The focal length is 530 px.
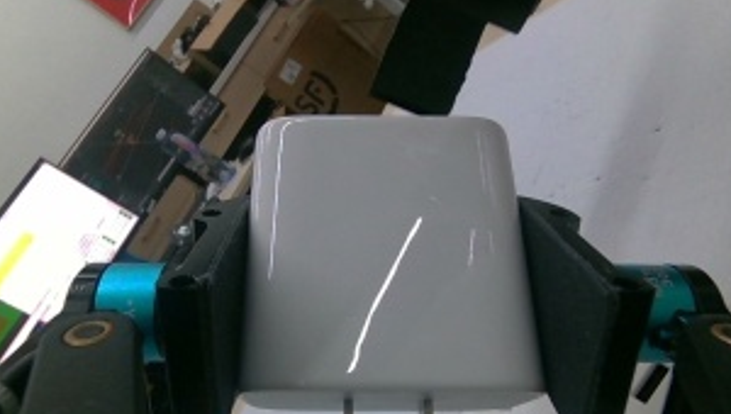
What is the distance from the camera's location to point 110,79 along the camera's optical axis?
10.044 feet

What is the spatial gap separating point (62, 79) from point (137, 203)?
1.704 m

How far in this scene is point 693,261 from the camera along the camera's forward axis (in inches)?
7.92

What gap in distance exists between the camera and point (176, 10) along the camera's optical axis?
330.4 centimetres

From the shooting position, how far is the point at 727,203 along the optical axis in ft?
0.672

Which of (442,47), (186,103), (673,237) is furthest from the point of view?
(186,103)

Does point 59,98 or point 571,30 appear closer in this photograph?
point 571,30

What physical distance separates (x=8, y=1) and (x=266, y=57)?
58.92 inches

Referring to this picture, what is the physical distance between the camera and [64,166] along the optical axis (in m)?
1.643

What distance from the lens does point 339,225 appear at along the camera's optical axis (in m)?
0.082

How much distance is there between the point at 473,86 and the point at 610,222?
240 mm

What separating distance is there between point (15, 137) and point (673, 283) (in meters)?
3.357

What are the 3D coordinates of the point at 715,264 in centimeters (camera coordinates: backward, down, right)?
(-19.4, 2.1, 12.4)

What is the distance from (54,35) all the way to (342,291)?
11.530 feet

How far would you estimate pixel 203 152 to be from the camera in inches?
64.36

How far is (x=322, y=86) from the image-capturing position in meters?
2.718

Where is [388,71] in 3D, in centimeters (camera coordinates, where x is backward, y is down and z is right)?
(-15.3, -3.8, 0.6)

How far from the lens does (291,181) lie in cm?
8.5

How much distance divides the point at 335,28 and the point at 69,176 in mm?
1659

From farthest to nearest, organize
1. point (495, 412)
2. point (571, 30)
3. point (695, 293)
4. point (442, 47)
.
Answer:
point (571, 30)
point (495, 412)
point (442, 47)
point (695, 293)

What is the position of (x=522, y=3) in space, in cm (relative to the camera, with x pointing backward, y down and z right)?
(-14.3, -5.3, 4.1)

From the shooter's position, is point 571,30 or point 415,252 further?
point 571,30

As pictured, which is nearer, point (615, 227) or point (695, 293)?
point (695, 293)
